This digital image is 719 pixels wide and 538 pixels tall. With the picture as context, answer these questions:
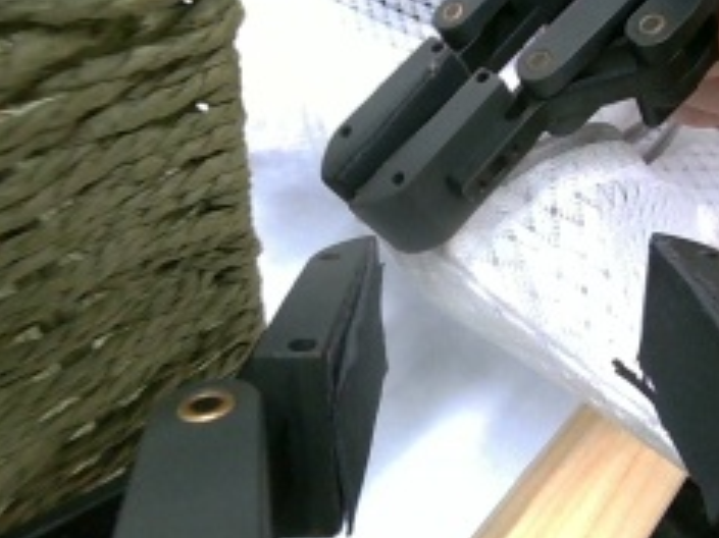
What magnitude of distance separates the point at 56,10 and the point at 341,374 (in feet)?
0.16

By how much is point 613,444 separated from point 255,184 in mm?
139

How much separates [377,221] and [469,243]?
0.93 inches

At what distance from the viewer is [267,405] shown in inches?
2.96

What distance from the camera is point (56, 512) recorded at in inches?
2.73

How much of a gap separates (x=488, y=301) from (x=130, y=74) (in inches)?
3.62

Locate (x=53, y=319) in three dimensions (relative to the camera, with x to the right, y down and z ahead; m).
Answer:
(-0.043, 0.007, 0.102)

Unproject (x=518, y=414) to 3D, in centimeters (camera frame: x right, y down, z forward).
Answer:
(4.3, 3.9, 17.6)

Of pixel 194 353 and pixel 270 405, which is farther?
pixel 194 353

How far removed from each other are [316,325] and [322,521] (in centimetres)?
2.2

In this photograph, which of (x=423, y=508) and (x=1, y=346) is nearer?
(x=1, y=346)

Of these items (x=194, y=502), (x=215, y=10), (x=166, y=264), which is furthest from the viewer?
(x=166, y=264)

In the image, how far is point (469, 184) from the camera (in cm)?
13.3

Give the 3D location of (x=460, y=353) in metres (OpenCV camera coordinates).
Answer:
(0.029, 0.024, 0.186)

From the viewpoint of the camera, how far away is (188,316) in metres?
0.13

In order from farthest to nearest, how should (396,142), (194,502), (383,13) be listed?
(383,13)
(396,142)
(194,502)

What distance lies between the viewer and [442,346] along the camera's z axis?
7.37 inches

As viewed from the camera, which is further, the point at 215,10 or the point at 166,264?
the point at 166,264

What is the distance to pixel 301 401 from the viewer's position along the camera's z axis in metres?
0.07

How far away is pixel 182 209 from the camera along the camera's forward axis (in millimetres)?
108

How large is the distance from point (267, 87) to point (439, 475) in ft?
0.52

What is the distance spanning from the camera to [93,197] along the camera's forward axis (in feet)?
0.30

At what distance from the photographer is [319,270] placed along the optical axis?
3.71 inches
